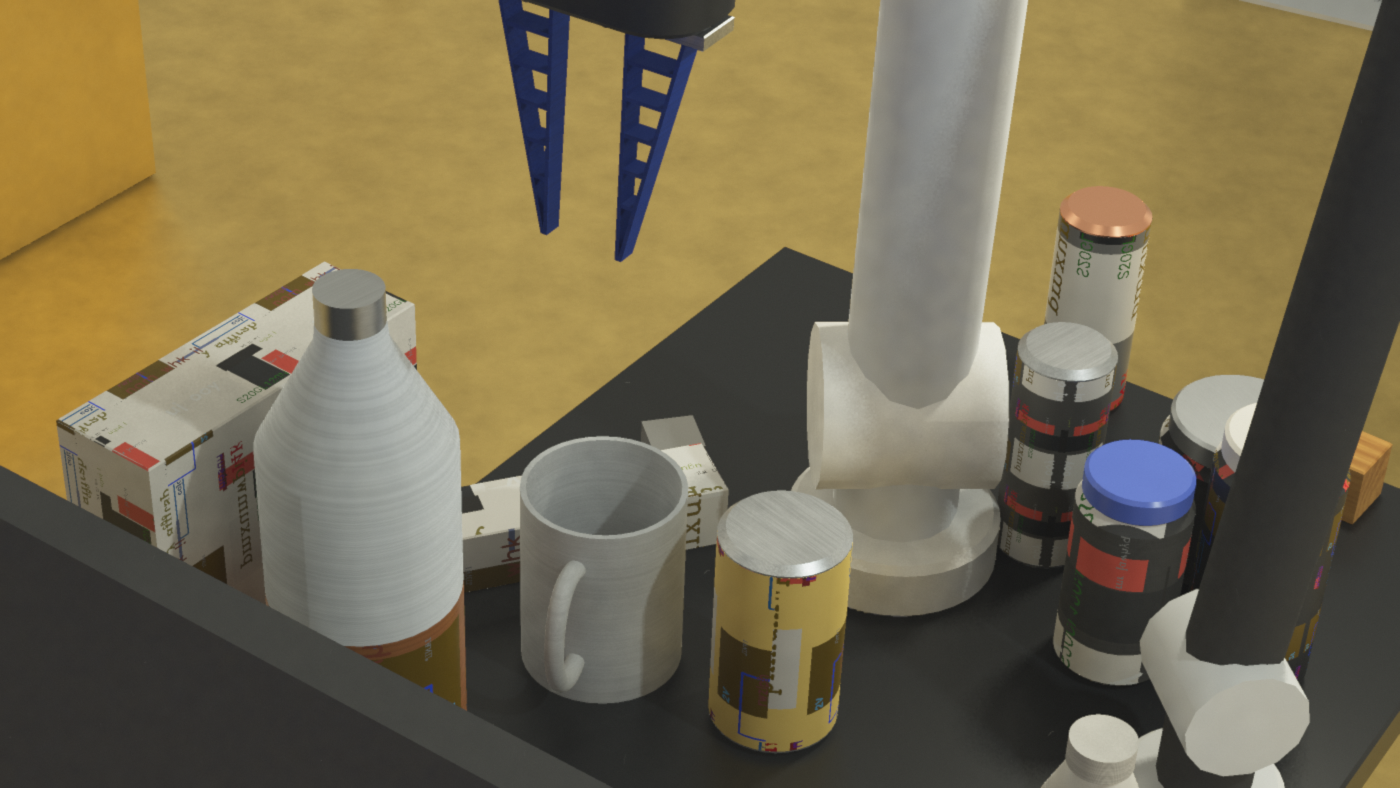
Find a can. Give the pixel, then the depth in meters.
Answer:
(779, 620), 1.224 meters

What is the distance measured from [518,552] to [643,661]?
11.2 cm

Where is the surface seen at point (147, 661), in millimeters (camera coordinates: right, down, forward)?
(-180, 87, 829)

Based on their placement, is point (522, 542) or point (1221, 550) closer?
point (1221, 550)

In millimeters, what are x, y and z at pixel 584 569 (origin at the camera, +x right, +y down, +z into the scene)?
(-57, 86, 1254)

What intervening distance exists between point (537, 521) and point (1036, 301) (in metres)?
1.556

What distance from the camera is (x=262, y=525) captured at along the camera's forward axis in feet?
3.595

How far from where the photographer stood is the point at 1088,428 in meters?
1.350

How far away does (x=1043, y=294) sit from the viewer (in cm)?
275.0

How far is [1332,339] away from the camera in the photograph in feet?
3.476

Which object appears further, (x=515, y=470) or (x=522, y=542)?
(x=515, y=470)

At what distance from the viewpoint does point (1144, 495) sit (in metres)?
1.263

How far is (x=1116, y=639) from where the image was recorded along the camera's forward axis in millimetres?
1305

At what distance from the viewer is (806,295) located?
162.4 centimetres

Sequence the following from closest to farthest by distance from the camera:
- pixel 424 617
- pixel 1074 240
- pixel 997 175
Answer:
pixel 424 617, pixel 997 175, pixel 1074 240

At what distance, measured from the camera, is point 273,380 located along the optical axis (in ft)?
3.747

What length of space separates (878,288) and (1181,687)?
25.2 cm

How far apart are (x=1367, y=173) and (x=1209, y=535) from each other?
1.019ft
